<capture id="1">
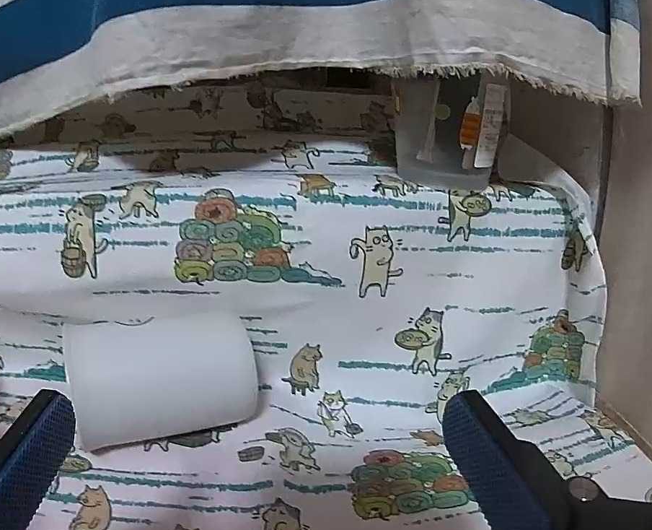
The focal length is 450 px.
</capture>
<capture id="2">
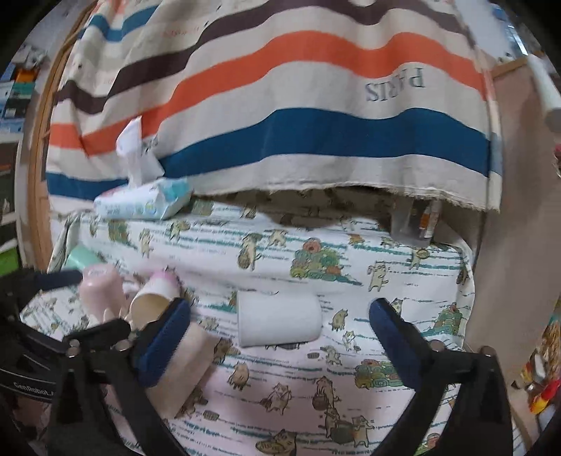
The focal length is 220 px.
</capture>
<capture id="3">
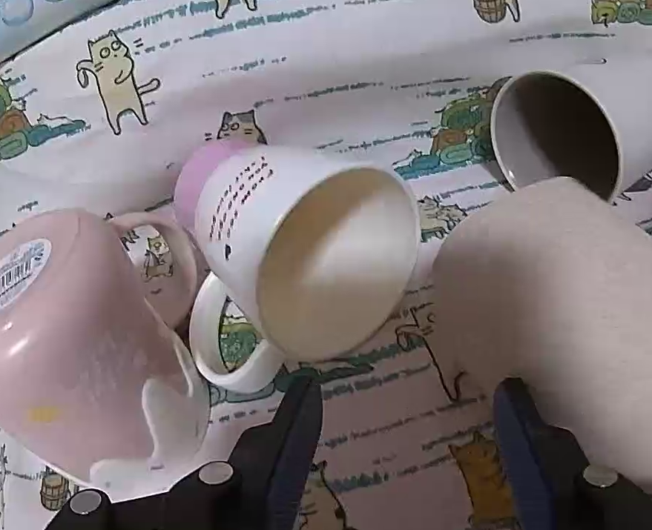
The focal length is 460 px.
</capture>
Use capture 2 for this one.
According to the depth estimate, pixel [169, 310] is 0.09 m from the camera.
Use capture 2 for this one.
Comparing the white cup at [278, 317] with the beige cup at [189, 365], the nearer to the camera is the beige cup.
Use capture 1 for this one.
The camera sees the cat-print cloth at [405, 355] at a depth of 0.34 m.
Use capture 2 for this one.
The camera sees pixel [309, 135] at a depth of 0.25 m.
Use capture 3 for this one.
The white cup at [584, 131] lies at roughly 0.24 m from the camera.
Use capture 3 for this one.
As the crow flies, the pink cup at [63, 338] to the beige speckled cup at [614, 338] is 0.15 m.
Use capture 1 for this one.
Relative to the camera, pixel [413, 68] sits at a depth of 0.24 m.
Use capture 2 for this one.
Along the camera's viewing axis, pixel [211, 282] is 0.34 m out.
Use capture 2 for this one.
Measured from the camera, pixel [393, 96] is 0.24 m away.
